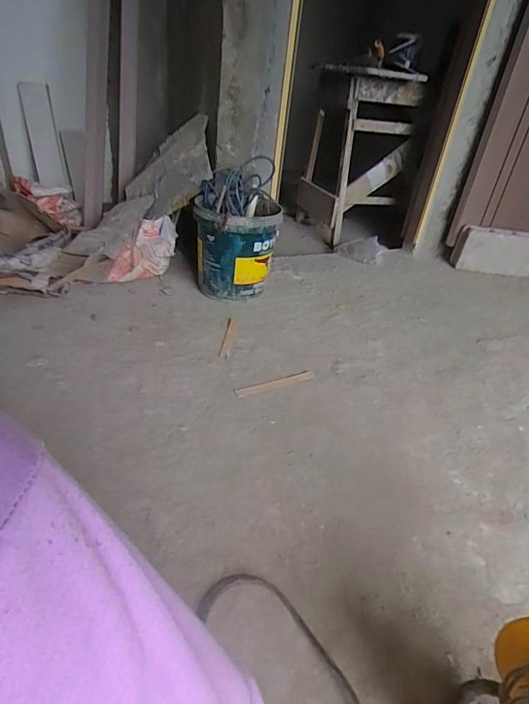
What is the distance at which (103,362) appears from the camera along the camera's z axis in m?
1.193

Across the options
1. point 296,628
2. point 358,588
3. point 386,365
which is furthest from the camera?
point 386,365

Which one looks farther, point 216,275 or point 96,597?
point 216,275

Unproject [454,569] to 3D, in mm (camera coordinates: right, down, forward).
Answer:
(349, 401, 782)

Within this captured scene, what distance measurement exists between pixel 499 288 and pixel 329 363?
1280 mm

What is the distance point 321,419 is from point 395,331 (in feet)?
2.030

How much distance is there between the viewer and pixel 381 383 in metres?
1.238

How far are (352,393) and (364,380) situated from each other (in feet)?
0.308

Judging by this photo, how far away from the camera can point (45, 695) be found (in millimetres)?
119

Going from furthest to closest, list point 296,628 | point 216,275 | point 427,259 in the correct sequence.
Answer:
point 427,259, point 216,275, point 296,628

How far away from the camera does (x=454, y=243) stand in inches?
88.95

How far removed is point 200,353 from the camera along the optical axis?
1281 millimetres

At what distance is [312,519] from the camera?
83.5 cm

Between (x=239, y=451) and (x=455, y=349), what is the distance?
91.0 centimetres

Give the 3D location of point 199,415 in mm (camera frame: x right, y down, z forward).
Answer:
(-161, 157, 1053)

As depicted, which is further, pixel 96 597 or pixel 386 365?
pixel 386 365

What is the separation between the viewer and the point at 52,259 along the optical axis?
5.436 ft

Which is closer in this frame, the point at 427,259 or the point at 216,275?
the point at 216,275

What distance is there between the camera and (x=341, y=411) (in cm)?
110.3

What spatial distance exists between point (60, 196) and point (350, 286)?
4.292 feet

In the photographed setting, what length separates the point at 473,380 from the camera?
4.284 ft

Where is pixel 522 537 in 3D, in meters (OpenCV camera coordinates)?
(0.516, 0.371, 0.848)

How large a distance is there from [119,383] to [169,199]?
34.65 inches
